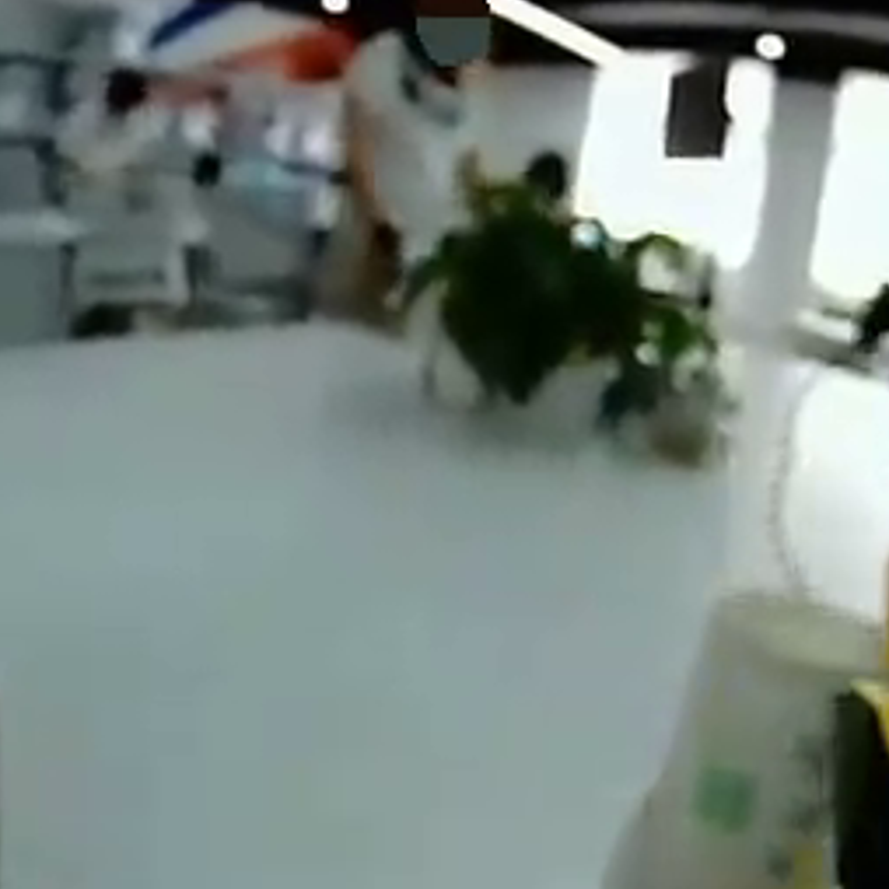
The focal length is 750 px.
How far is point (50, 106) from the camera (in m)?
4.469
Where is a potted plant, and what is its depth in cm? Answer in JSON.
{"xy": [547, 299], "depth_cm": 81.4}
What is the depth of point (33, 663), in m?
0.380
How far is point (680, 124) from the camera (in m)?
2.231
